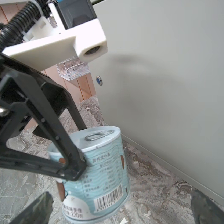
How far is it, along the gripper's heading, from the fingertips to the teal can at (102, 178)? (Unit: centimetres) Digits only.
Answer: 2.6
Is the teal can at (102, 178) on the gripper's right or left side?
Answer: left
